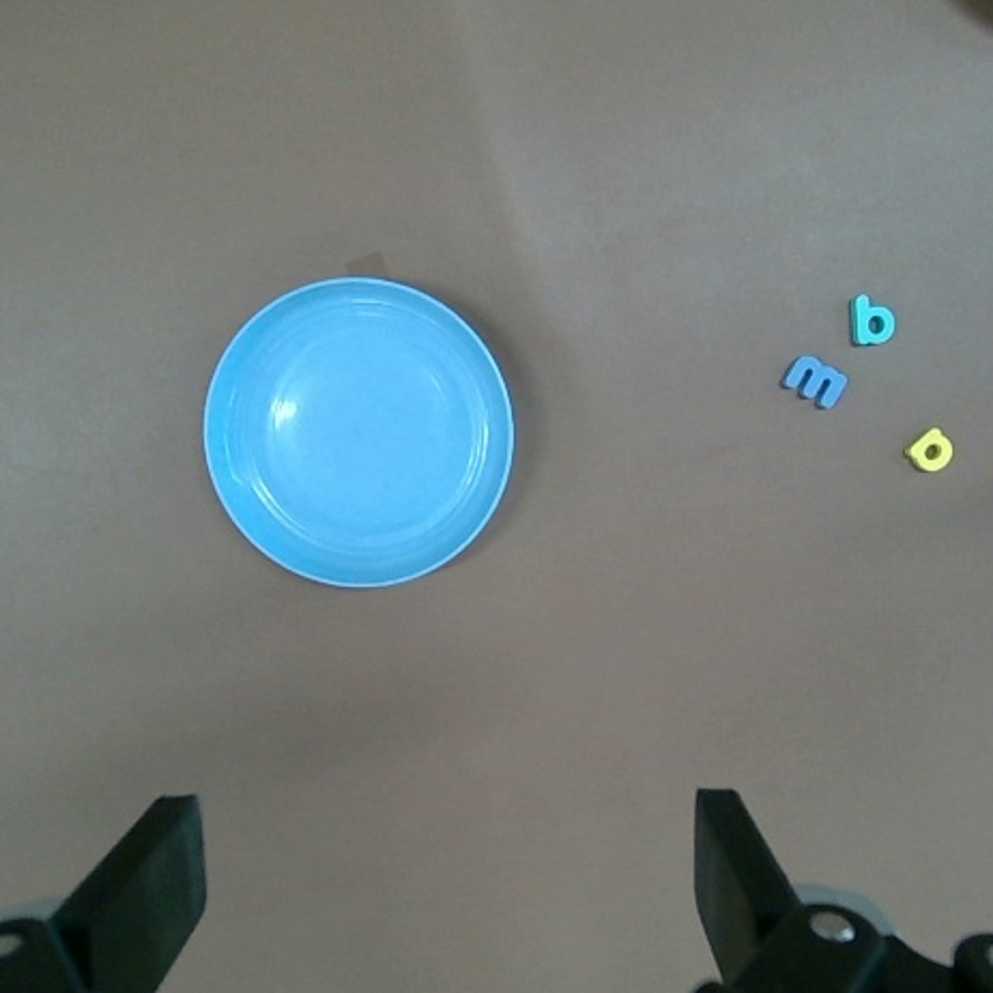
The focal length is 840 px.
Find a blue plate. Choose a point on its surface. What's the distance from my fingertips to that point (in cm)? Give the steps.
Where the fingertips would meet: at (453, 807), depth ≈ 16.4 cm
Blue plate: at (357, 428), depth ≈ 54.9 cm
Ahead = object depth - fingertip depth = 54.9 - 16.4 = 38.5 cm
Right of the fingertips ≈ -8.7 cm
Down from the fingertips ≈ -10.4 cm
Distance = √(ahead² + right² + down²) = √(38.5² + (-8.7)² + (-10.4)²) = 40.8 cm
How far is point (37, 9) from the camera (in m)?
0.521
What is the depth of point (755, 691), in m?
0.578
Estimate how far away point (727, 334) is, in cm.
54.6
